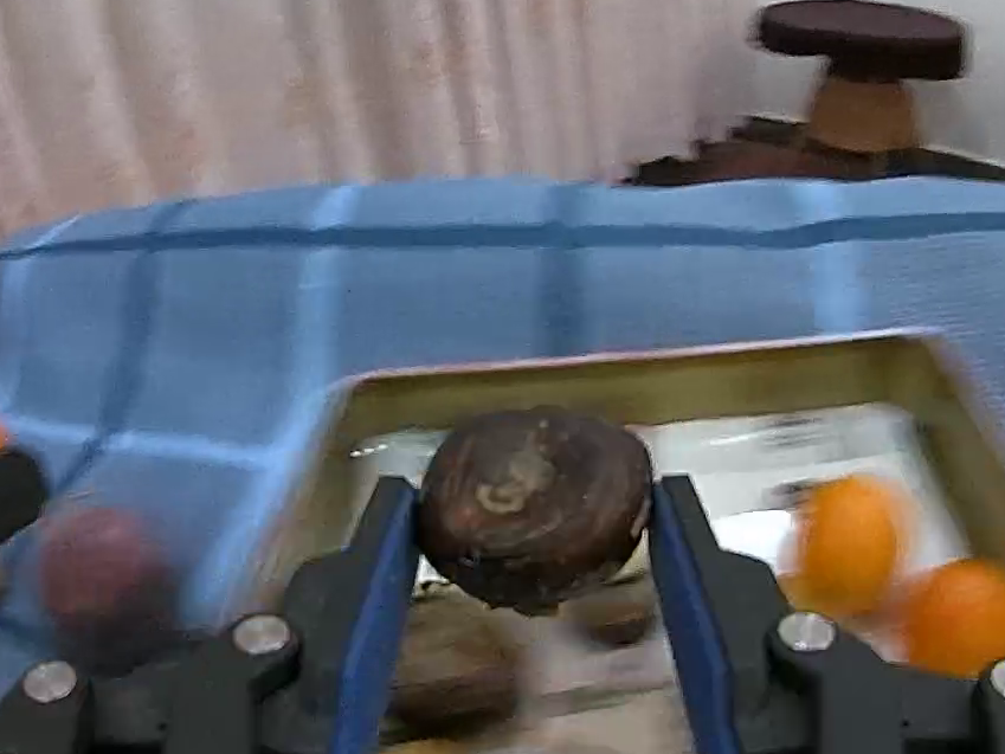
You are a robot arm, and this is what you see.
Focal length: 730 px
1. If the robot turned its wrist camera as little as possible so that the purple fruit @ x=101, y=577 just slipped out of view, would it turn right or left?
right
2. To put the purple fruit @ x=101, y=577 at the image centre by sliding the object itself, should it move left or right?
right
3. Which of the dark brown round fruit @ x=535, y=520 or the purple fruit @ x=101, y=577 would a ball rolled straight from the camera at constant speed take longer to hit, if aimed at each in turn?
the purple fruit
